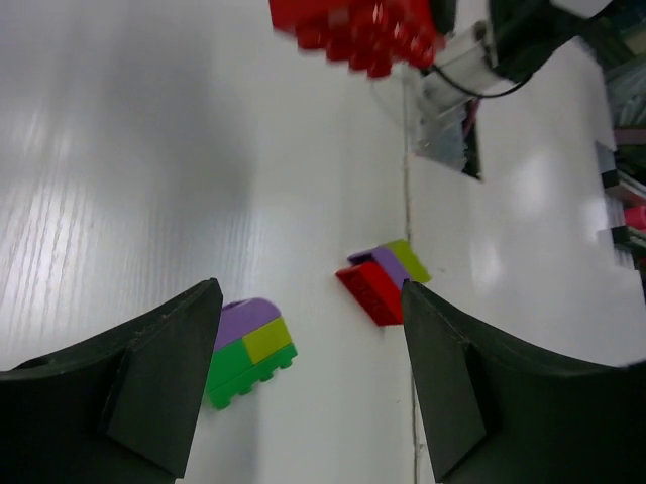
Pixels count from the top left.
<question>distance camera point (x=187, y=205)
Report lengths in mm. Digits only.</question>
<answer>272</answer>
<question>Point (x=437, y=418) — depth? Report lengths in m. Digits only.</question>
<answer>0.10</answer>
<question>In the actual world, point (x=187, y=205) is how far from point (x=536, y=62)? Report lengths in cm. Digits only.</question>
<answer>34</answer>
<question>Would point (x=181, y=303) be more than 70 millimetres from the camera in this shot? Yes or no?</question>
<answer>yes</answer>
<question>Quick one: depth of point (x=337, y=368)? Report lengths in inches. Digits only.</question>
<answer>12</answer>
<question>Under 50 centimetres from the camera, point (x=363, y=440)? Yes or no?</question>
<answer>yes</answer>
